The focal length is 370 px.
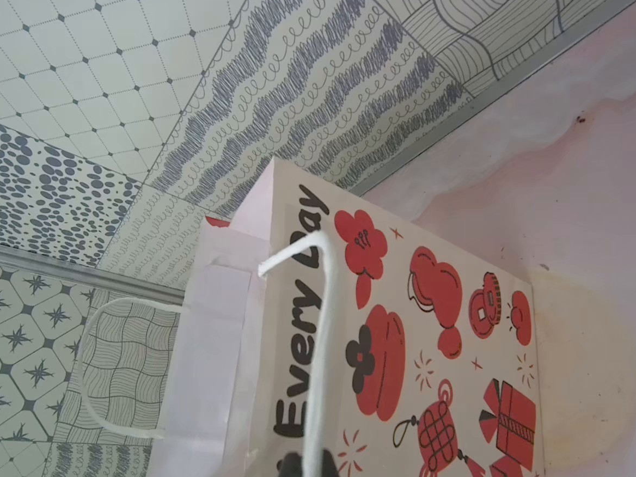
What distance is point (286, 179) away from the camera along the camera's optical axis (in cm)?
19.0

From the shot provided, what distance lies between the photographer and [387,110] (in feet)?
1.560

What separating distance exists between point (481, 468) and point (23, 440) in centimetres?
83.2

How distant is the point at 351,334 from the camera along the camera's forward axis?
0.182 meters

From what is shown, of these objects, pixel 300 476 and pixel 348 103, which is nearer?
pixel 300 476

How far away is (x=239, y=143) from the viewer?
51.7 centimetres

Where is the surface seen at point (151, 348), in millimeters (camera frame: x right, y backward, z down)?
(-416, -880, 256)

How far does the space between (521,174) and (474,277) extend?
15.3cm

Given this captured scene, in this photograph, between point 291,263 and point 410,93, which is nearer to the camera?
point 291,263

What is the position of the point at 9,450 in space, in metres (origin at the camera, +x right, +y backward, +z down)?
(-0.582, -0.643, 0.372)

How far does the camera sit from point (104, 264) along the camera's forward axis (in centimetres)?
82.6

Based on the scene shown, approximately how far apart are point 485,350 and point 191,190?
0.497 meters

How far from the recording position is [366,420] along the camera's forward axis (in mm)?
175

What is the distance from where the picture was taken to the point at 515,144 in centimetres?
38.5

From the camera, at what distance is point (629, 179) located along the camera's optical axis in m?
0.298

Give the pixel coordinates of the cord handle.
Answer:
(326,337)

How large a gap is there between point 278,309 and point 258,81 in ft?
1.139

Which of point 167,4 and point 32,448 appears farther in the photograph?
point 32,448
